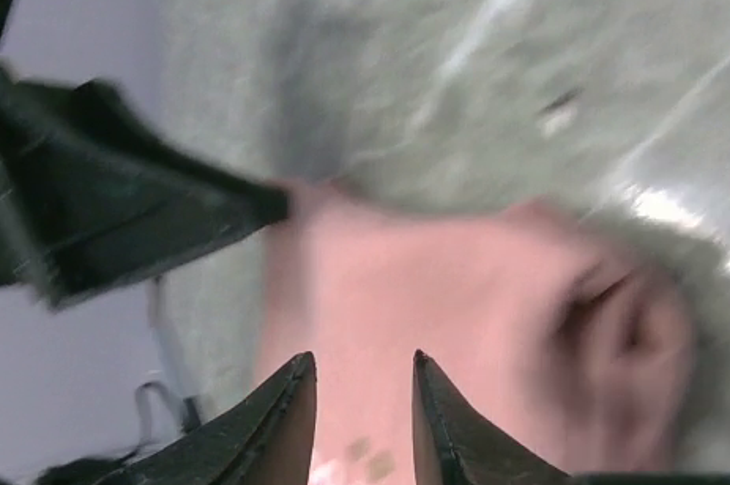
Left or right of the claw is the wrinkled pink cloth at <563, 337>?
That's right.
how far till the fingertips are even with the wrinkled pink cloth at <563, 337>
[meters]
Still 0.009 meters.
